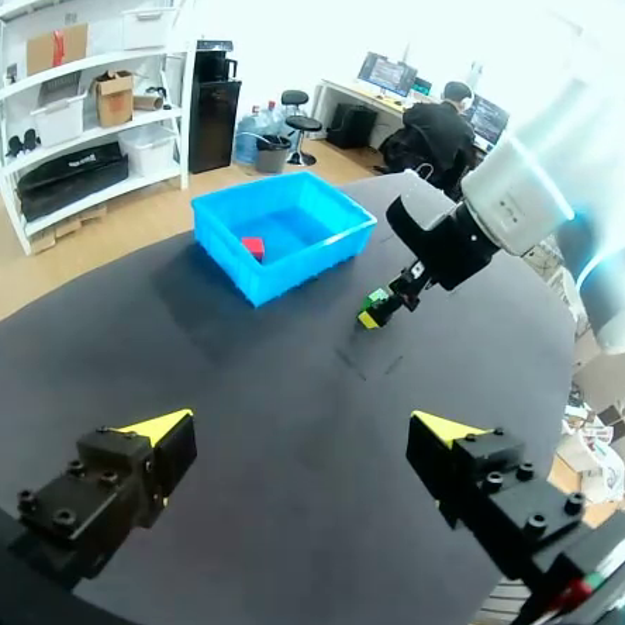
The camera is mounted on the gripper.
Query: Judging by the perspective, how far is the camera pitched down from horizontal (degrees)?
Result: 49
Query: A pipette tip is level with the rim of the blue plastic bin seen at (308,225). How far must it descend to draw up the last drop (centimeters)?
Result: 6.8
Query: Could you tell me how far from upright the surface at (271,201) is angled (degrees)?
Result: 4
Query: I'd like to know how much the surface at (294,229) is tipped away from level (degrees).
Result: 2
